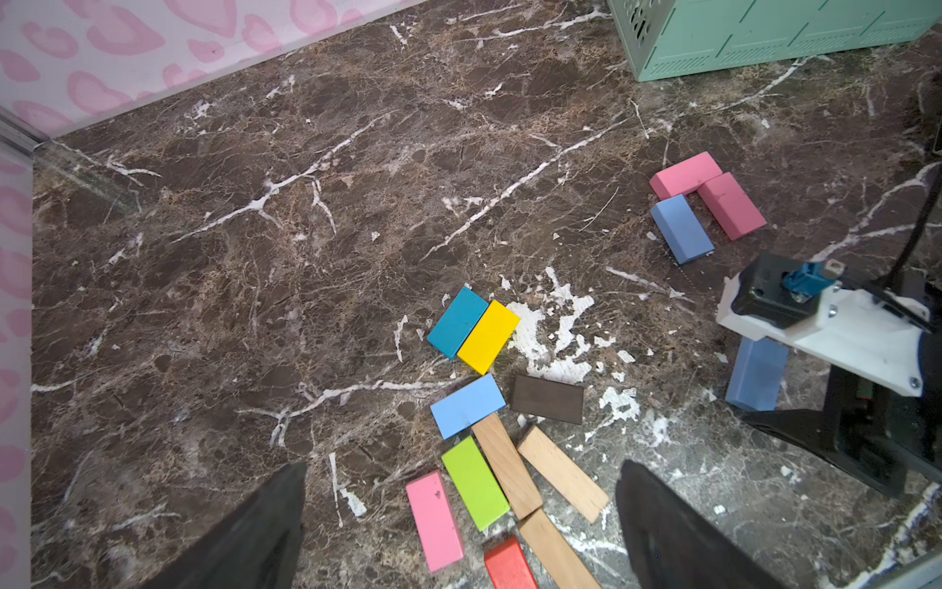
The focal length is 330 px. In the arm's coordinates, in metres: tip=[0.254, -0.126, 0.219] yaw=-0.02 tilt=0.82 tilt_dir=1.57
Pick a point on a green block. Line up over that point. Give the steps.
Green block: at (469, 471)
Where the gripper would land: (465, 441)
Error right in the image ≈ 0.003 m
Error up in the image ≈ -0.022 m
Image right, in the arm's axes = (cos(yaw), sin(yaw)) = (cos(-0.02), sin(-0.02)) = (1.000, -0.020)
Image up, in the arm's axes = (-sin(yaw), cos(yaw)) = (0.020, 1.000)
Move = error right * image right + error up * image up = 0.003 * (1.000, -0.020) + (-0.022) * (0.020, 1.000) = (0.003, -0.022) m
Goal = tip + move = (0.254, -0.126) + (0.003, -0.022) = (0.257, -0.148) m
Length of the move = sqrt(0.003^2 + (-0.022)^2) = 0.022 m
Lined up already (within 0.02 m)? 0.022 >= 0.02, so no
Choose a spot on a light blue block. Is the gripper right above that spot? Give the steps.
Light blue block: at (476, 399)
Where the gripper would land: (465, 441)
Error right in the image ≈ 0.009 m
Error up in the image ≈ 0.030 m
Image right, in the arm's axes = (cos(yaw), sin(yaw)) = (cos(-0.02), sin(-0.02)) = (1.000, -0.020)
Image up, in the arm's axes = (-sin(yaw), cos(yaw)) = (0.020, 1.000)
Move = error right * image right + error up * image up = 0.009 * (1.000, -0.020) + 0.030 * (0.020, 1.000) = (0.010, 0.030) m
Goal = tip + move = (0.254, -0.126) + (0.010, 0.030) = (0.264, -0.096) m
Length of the move = sqrt(0.010^2 + 0.030^2) = 0.032 m
Lined up (within 0.02 m)? 0.032 >= 0.02, so no
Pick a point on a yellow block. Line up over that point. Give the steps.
Yellow block: at (498, 322)
Where the gripper would land: (465, 441)
Error right in the image ≈ 0.031 m
Error up in the image ≈ 0.095 m
Image right, in the arm's axes = (cos(yaw), sin(yaw)) = (cos(-0.02), sin(-0.02)) = (1.000, -0.020)
Image up, in the arm's axes = (-sin(yaw), cos(yaw)) = (0.020, 1.000)
Move = error right * image right + error up * image up = 0.031 * (1.000, -0.020) + 0.095 * (0.020, 1.000) = (0.033, 0.094) m
Goal = tip + move = (0.254, -0.126) + (0.033, 0.094) = (0.287, -0.032) m
Length of the move = sqrt(0.033^2 + 0.094^2) = 0.100 m
Lined up already (within 0.02 m)? 0.100 >= 0.02, so no
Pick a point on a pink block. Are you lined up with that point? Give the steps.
Pink block: at (439, 536)
Where the gripper would land: (465, 441)
Error right in the image ≈ -0.020 m
Error up in the image ≈ -0.065 m
Image right, in the arm's axes = (cos(yaw), sin(yaw)) = (cos(-0.02), sin(-0.02)) = (1.000, -0.020)
Image up, in the arm's axes = (-sin(yaw), cos(yaw)) = (0.020, 1.000)
Move = error right * image right + error up * image up = -0.020 * (1.000, -0.020) + (-0.065) * (0.020, 1.000) = (-0.021, -0.065) m
Goal = tip + move = (0.254, -0.126) + (-0.021, -0.065) = (0.233, -0.191) m
Length of the move = sqrt((-0.021)^2 + (-0.065)^2) = 0.068 m
Lined up (within 0.02 m)? 0.068 >= 0.02, so no
